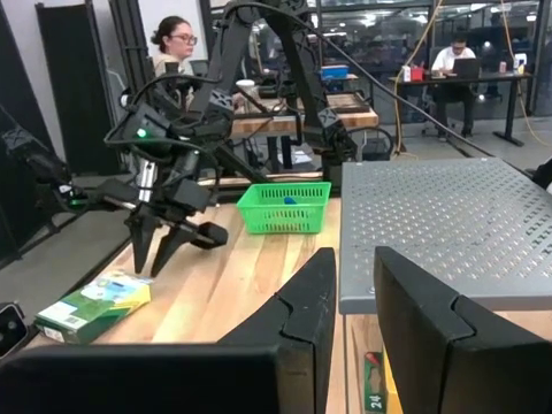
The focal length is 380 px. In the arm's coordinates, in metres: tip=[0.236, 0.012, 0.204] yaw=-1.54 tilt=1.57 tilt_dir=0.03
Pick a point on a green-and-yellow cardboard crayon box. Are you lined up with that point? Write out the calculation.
Green-and-yellow cardboard crayon box: pixel (91, 309)
Spot straight below the gripper: below the picture
Error right in the picture: about -0.291 m
Error up in the picture: about 0.258 m
Picture right, in the arm's axes = (cos(yaw), sin(yaw)) = (cos(-1.54), sin(-1.54)) = (0.031, -1.000)
Picture up, in the arm's axes = (-sin(yaw), cos(yaw)) = (1.000, 0.031)
Move = error right * picture right + error up * picture up = -0.291 * (0.031, -1.000) + 0.258 * (1.000, 0.031) = (0.249, 0.299) m
Goal = tip + move = (0.236, 0.012) + (0.249, 0.299) = (0.485, 0.311) m
Length of the move = sqrt(0.249^2 + 0.299^2) = 0.389 m
Lined up (within 0.02 m)? 0.389 >= 0.02, so no
